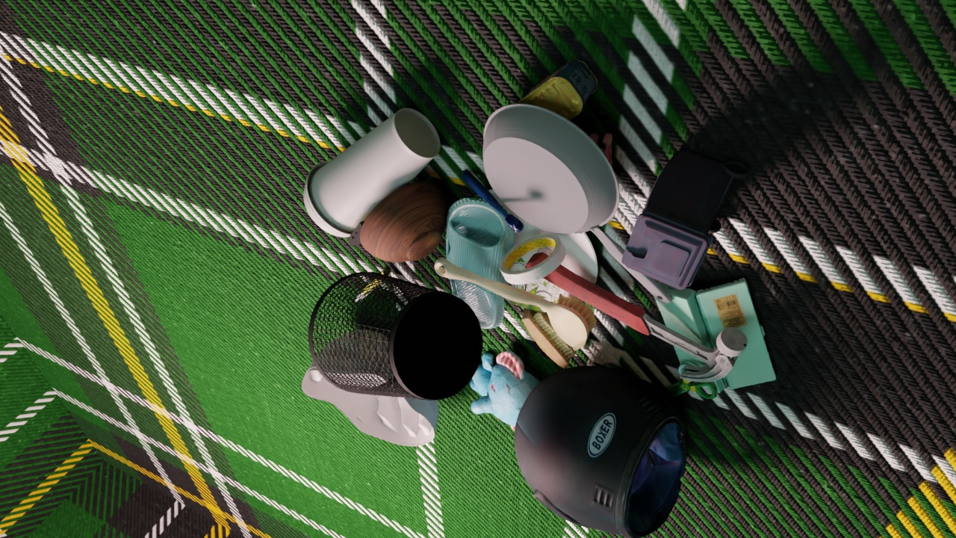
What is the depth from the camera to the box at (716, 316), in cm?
97.3
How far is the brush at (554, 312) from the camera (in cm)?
99.3
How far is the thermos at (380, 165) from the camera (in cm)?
103.2
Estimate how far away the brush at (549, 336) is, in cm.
112.6
